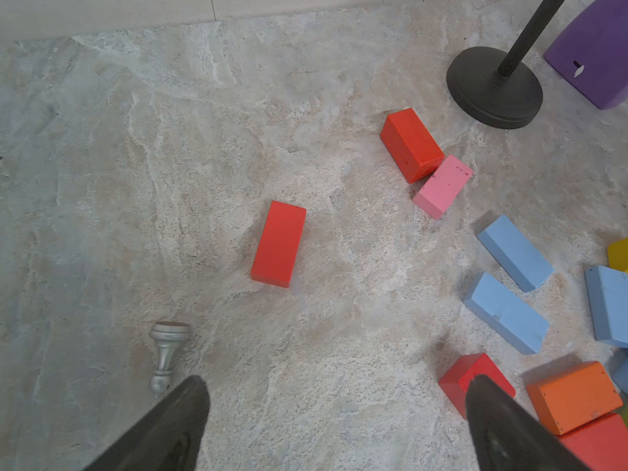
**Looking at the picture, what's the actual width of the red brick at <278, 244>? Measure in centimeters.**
about 2.8 cm

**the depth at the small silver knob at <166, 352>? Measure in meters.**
about 0.189 m

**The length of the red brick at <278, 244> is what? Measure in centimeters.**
about 5.9 cm

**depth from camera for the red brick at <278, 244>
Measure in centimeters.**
about 22.7 cm

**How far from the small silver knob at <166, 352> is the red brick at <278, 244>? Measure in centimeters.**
about 9.3 cm

